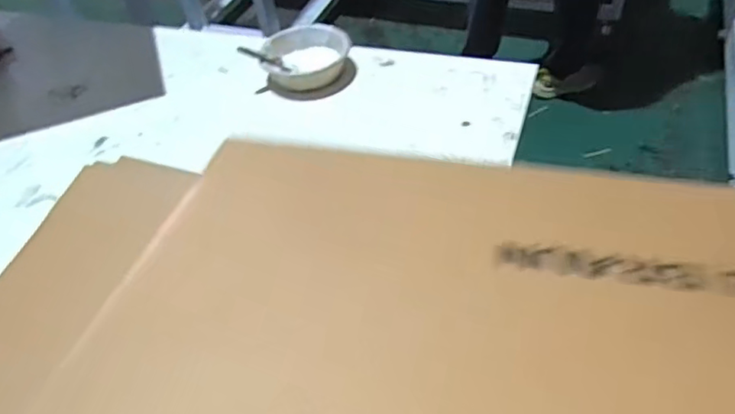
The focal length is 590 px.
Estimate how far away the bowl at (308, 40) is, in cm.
132.4
